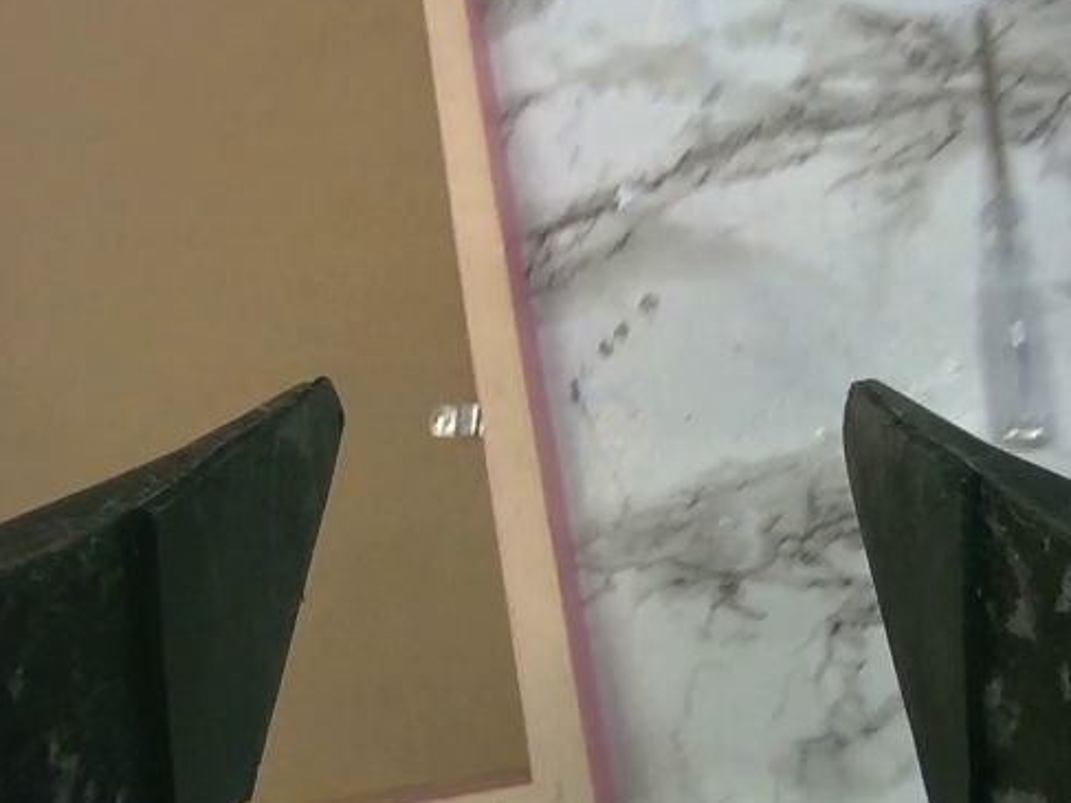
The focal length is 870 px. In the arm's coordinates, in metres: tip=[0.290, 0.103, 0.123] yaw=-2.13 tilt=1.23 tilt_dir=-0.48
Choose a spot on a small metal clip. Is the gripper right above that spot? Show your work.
Small metal clip: at (454, 419)
Spot straight below the gripper: (691, 485)
Offset right in the picture ≈ -0.074 m
Offset up in the picture ≈ 0.023 m
Picture right, in the arm's axes = (cos(yaw), sin(yaw)) = (cos(-2.13), sin(-2.13)) = (-0.531, -0.848)
Picture up, in the arm's axes = (-sin(yaw), cos(yaw)) = (0.848, -0.531)
Move = offset right · picture right + offset up · picture up = -0.074 · (-0.531, -0.848) + 0.023 · (0.848, -0.531) = (0.059, 0.051) m
New position = tip + move = (0.290, 0.103) + (0.059, 0.051) = (0.349, 0.154) m
Distance to move = √(0.059² + 0.051²) = 0.078 m
Lined up (within 0.02 m)? 0.078 ≥ 0.02, so no
